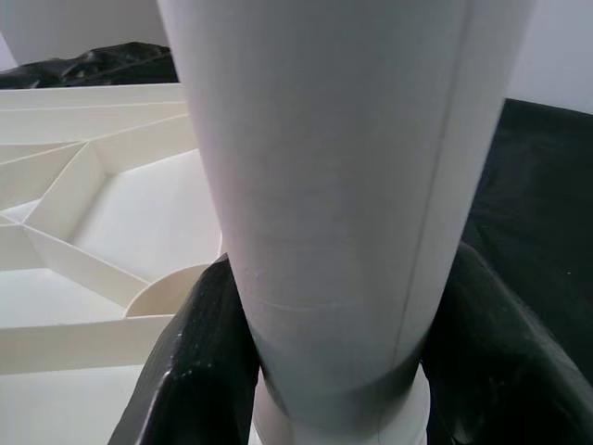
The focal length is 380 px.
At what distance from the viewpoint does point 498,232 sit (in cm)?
28.1

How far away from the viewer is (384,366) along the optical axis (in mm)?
61

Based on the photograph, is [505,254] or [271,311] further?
[505,254]

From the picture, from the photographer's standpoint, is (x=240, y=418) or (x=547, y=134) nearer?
(x=240, y=418)

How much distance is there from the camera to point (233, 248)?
0.055 metres

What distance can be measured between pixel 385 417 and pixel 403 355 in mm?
19

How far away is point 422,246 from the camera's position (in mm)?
51

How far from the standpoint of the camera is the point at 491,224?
11.32 inches

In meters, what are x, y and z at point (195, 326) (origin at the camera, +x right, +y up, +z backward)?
(-0.017, -0.018, -0.060)

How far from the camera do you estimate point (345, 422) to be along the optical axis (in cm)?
6.9

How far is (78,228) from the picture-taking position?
0.263 metres

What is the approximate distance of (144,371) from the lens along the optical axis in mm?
61

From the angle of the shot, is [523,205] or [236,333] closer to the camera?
[236,333]

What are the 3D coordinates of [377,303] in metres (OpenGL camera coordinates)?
(0.011, -0.012, -0.053)

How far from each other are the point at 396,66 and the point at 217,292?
0.046 m

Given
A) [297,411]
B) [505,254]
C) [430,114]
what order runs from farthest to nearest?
[505,254], [297,411], [430,114]

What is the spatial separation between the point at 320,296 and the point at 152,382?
2.9cm

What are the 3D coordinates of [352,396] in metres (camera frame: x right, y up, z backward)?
(0.009, -0.031, -0.064)

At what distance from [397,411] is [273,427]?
0.086ft

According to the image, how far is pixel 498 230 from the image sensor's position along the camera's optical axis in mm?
282

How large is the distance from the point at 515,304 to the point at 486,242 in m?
0.233

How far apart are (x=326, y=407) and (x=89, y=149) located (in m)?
0.300

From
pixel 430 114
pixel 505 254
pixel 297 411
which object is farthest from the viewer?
pixel 505 254
